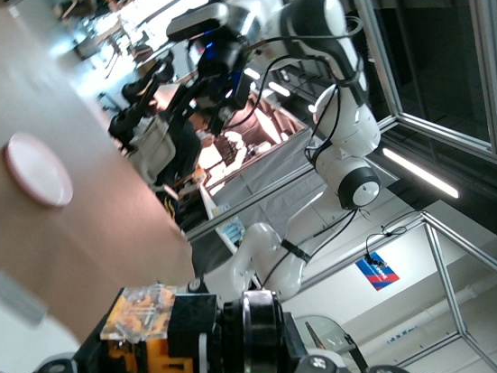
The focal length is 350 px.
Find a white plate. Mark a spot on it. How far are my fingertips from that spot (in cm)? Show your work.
Where the fingertips would meet: pixel (199, 326), depth: about 16.4 cm
White plate: pixel (36, 168), depth: about 80.0 cm
Ahead = object depth - fingertip depth = 80.0 - 16.4 = 63.6 cm
Right of the fingertips: about -41.5 cm
Down from the fingertips: about -12.2 cm
Total distance = sqrt(ahead^2 + right^2 + down^2) = sqrt(63.6^2 + (-41.5)^2 + (-12.2)^2) = 76.9 cm
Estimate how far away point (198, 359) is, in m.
0.11
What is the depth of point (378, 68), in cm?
142.1
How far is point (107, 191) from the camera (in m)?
1.16
